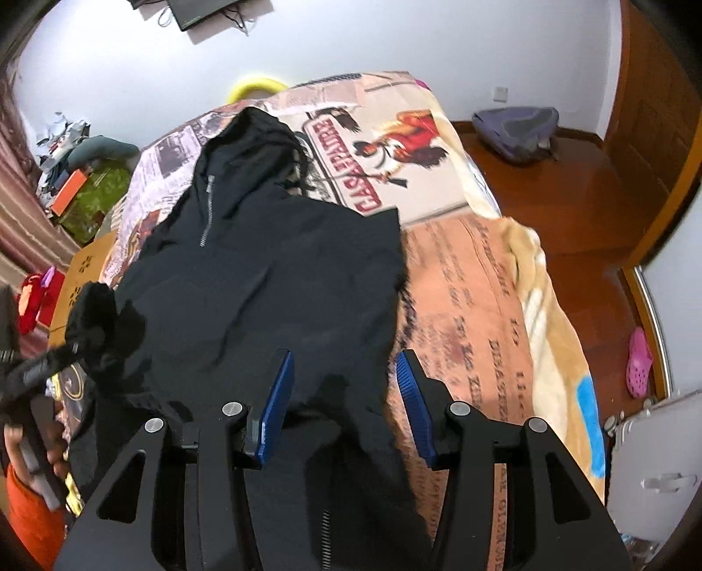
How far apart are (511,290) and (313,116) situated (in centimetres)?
46.7

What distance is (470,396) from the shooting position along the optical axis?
0.485ft

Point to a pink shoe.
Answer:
(638, 360)

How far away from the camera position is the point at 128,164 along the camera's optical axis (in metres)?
1.199

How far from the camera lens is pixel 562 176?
3.029 ft

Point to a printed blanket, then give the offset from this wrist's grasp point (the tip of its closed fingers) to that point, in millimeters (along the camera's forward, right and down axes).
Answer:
[464, 281], offset (80, 100, -44)

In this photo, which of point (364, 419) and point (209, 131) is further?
point (209, 131)

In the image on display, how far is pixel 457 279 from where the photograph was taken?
0.698ft

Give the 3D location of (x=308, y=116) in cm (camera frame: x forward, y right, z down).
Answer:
(45.4, -6.7, -34.3)

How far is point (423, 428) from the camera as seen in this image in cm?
7.4

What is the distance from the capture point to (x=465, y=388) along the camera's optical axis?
153 mm

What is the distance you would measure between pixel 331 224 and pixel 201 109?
4.446 ft

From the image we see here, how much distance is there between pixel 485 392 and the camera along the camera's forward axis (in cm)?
14.8

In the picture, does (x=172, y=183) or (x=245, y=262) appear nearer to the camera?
(x=245, y=262)

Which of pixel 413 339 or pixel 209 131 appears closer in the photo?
pixel 413 339

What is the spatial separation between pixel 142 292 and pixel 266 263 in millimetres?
200

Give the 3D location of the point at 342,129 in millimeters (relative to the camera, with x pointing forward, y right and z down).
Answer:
(437, -1, -294)

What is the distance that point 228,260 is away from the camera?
0.295m

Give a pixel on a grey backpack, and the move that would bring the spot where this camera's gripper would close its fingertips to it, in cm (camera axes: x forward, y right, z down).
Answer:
(517, 132), offset (73.4, 77.5, -73.5)

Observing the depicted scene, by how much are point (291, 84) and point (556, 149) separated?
1.395 meters
